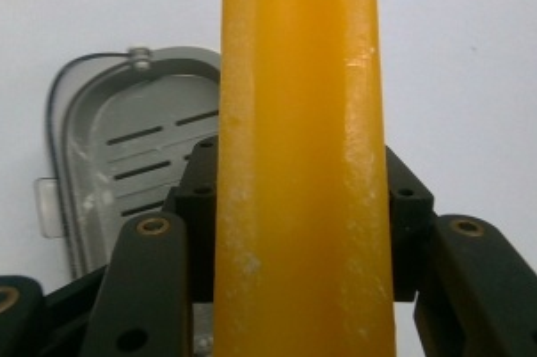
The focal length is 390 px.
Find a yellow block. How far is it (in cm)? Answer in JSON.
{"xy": [303, 331], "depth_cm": 6.9}
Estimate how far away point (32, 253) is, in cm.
17.5
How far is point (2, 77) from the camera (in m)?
0.193
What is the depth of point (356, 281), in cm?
7.1
